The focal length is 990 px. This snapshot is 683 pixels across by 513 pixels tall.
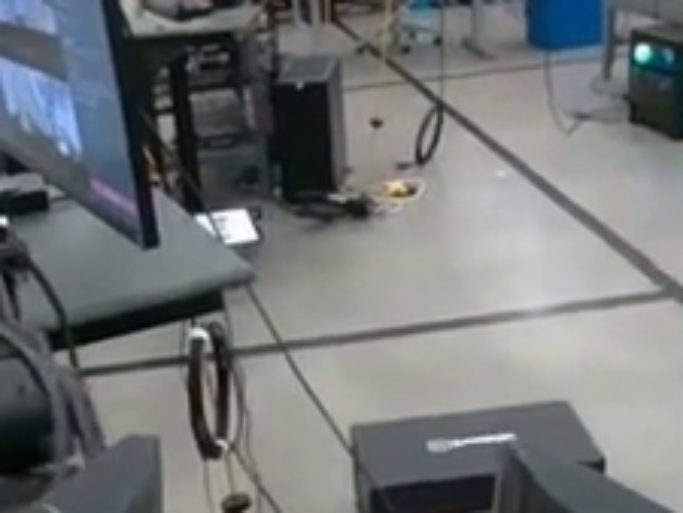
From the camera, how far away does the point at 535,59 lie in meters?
6.40

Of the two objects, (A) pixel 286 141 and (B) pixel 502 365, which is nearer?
(B) pixel 502 365

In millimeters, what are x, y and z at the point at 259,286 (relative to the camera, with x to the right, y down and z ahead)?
(-310, 115, 3636)

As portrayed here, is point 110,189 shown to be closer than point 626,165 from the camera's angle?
Yes

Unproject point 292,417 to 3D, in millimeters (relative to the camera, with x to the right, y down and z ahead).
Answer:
(-144, 462, 2804)

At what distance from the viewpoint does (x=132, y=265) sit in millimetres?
1363

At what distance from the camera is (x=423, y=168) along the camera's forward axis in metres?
4.80

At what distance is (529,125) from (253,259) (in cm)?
204.6

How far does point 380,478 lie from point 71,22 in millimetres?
1354

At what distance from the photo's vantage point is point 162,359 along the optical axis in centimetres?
313.4

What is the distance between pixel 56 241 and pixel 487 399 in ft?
5.58

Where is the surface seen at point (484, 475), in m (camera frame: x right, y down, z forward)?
(0.302, 0.472, 2.142)

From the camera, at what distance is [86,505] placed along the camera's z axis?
3.29 inches

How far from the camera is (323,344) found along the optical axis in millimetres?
3205

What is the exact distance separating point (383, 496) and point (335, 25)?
15.131ft

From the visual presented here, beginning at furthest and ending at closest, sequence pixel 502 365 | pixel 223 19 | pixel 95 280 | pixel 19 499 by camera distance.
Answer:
pixel 223 19 > pixel 502 365 > pixel 95 280 > pixel 19 499

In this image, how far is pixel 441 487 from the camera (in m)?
2.13

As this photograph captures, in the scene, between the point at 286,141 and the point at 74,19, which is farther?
the point at 286,141

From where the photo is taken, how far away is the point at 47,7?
1.13 m

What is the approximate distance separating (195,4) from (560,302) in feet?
5.32

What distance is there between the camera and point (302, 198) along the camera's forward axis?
433.3 cm

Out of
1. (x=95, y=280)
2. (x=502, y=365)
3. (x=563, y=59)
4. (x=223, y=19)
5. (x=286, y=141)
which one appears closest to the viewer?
(x=95, y=280)

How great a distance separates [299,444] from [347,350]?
56.7cm
